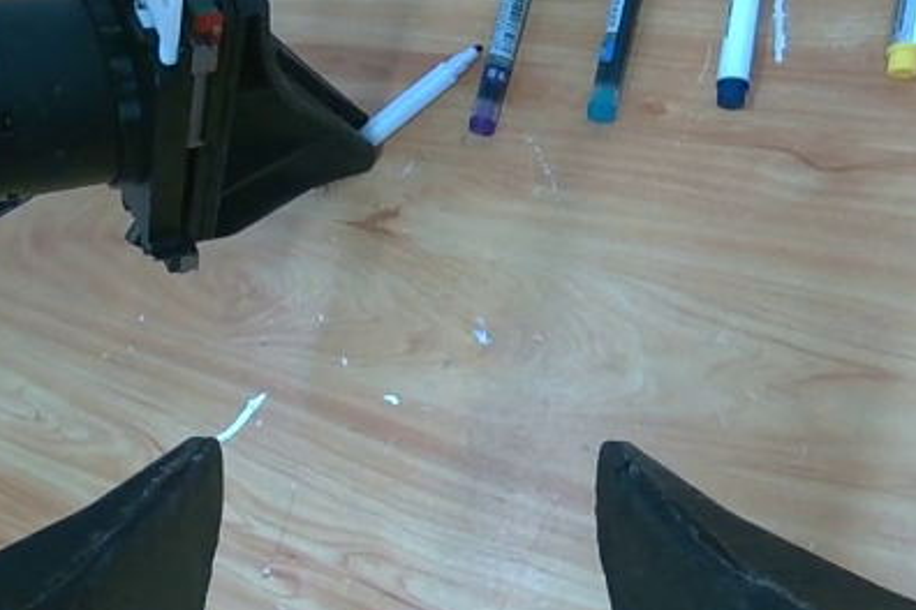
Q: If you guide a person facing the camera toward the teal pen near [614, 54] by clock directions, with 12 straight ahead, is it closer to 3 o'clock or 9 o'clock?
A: 9 o'clock
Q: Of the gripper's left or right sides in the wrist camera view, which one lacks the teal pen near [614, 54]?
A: Left
